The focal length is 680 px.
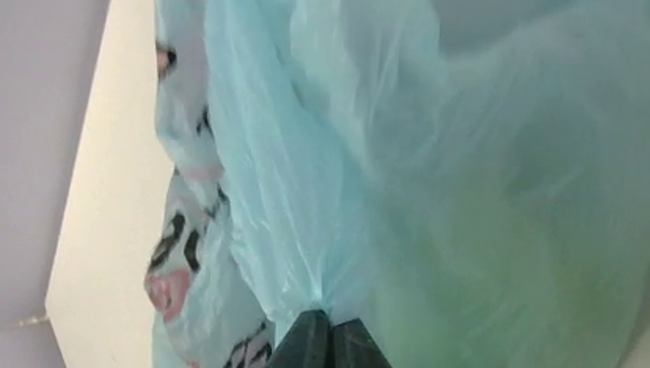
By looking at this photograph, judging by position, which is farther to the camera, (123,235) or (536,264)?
(123,235)

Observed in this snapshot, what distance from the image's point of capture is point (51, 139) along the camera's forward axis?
2.431 feet

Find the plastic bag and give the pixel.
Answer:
(434, 209)

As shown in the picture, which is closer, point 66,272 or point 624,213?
point 624,213

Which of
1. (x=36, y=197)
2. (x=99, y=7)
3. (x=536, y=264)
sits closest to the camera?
(x=536, y=264)

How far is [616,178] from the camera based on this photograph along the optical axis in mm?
224

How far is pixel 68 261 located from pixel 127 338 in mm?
203

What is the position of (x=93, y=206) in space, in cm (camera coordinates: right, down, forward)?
(-24.6, 2.5, 73.2)

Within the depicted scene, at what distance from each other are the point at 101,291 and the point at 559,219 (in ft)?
2.050

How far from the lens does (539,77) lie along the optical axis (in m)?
0.224

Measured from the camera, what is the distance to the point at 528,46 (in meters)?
0.226

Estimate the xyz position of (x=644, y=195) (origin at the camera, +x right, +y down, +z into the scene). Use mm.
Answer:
(105, 4, 222)

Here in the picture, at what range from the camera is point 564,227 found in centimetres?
22.3

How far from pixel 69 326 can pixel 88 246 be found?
173 mm

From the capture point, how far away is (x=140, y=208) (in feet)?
2.041

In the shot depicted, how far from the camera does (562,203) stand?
0.225 meters

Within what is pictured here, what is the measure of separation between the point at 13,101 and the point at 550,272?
603mm

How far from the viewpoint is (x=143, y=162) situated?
0.600 metres
